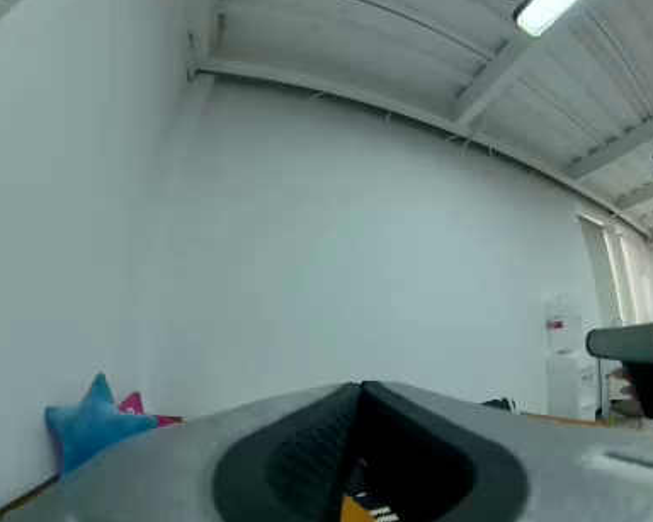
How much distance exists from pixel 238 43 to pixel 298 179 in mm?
1023

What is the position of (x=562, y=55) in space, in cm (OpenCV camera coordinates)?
(161.3, -150.8, 106.0)

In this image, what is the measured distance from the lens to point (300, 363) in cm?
117.7

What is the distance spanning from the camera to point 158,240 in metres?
1.13

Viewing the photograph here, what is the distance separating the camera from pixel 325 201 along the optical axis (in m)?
1.44

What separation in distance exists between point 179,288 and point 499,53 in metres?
2.38

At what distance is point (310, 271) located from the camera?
4.306 feet

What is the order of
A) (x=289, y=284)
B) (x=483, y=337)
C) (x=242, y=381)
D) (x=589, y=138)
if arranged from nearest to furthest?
(x=242, y=381) → (x=289, y=284) → (x=483, y=337) → (x=589, y=138)

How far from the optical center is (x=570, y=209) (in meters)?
2.24

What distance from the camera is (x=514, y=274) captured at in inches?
65.82

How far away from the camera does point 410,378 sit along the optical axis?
127.1 centimetres

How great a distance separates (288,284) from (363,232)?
0.52 metres

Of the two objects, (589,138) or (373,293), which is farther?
(589,138)

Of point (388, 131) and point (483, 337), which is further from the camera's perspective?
point (388, 131)

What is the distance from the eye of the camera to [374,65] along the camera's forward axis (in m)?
1.49

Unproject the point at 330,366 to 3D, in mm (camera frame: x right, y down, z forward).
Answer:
(13, 515, 1203)

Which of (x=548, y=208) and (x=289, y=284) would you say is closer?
(x=289, y=284)

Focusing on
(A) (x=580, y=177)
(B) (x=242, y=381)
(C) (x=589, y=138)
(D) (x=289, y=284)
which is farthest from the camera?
(A) (x=580, y=177)

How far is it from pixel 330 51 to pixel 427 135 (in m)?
0.97

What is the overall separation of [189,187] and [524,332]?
2.40m

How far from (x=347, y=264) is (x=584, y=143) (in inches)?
114.85

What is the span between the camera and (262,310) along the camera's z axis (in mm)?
1205

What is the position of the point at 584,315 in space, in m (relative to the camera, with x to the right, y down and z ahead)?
(2.603, 0.573, 1.820)
